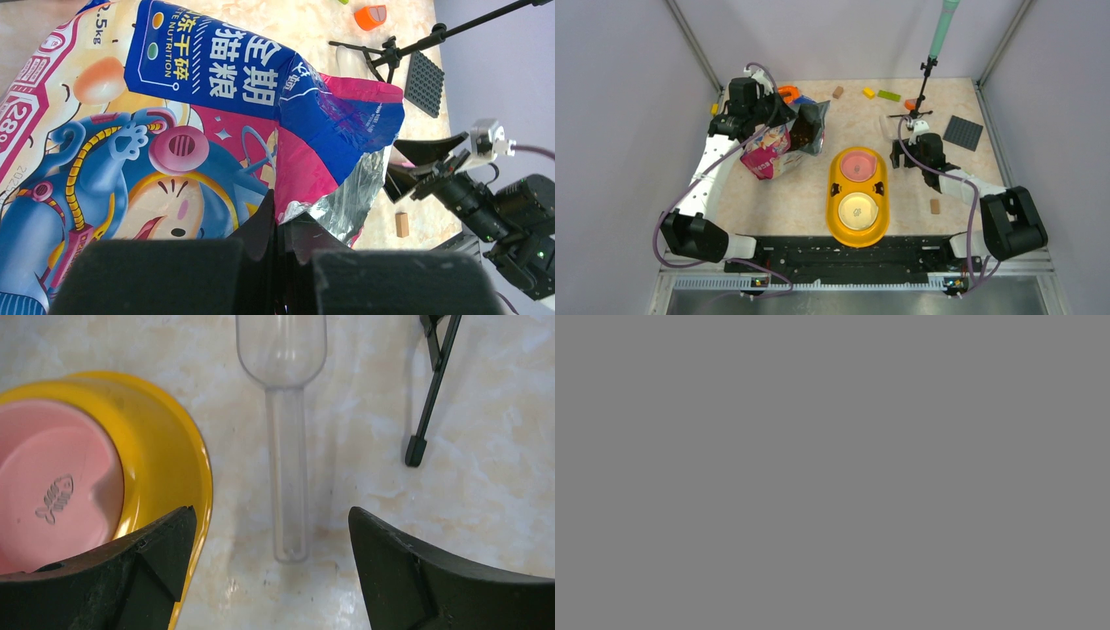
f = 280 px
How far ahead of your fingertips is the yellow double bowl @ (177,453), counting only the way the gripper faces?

6.2 centimeters.

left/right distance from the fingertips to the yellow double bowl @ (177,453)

Left 6.8 centimeters.

